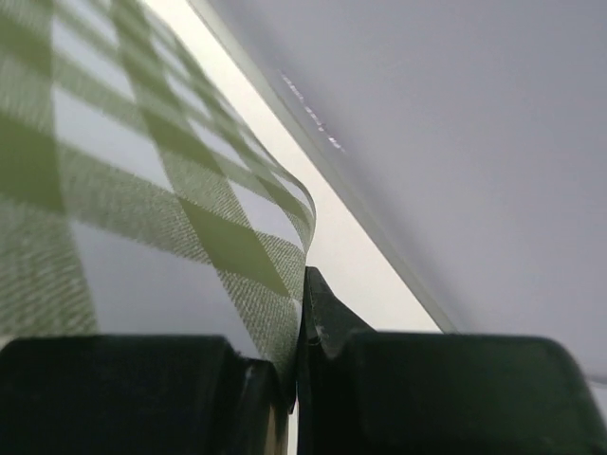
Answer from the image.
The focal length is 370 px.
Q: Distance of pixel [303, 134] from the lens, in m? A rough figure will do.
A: 0.38 m
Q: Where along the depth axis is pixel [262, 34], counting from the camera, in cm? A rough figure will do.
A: 34 cm
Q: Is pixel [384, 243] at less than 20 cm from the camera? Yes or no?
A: No
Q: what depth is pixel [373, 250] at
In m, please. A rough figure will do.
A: 0.43 m
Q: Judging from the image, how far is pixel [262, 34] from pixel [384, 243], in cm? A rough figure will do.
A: 26 cm
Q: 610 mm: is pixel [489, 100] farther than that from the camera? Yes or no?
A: No
